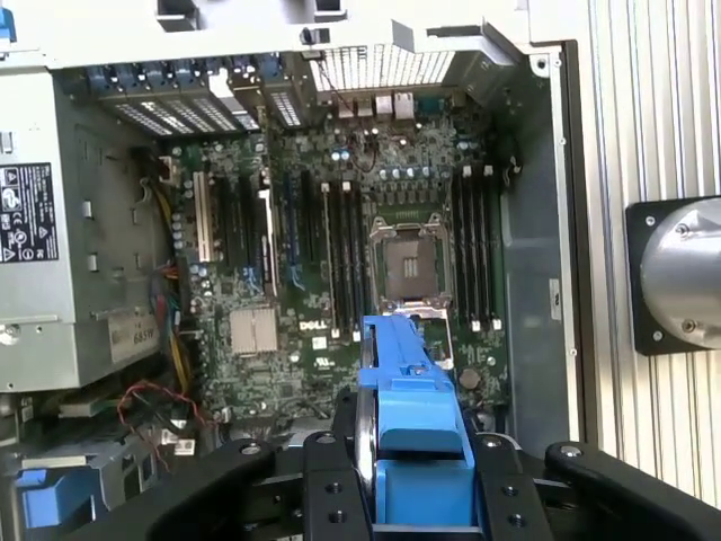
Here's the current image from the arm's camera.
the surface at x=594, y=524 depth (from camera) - 10.3 centimeters
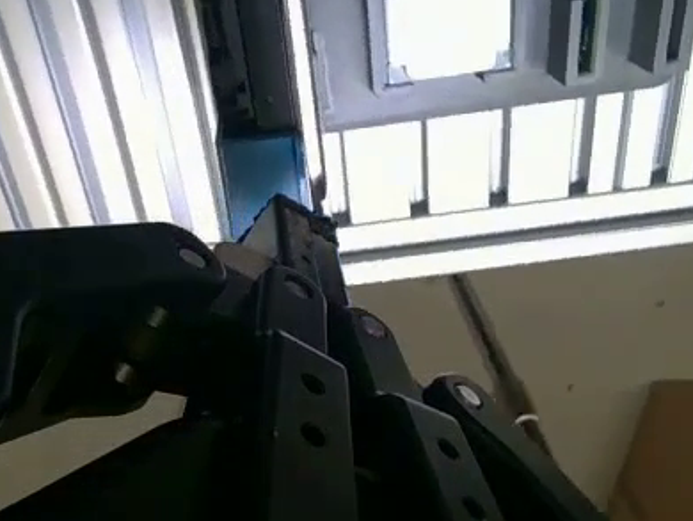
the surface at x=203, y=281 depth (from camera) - 10.6 centimeters
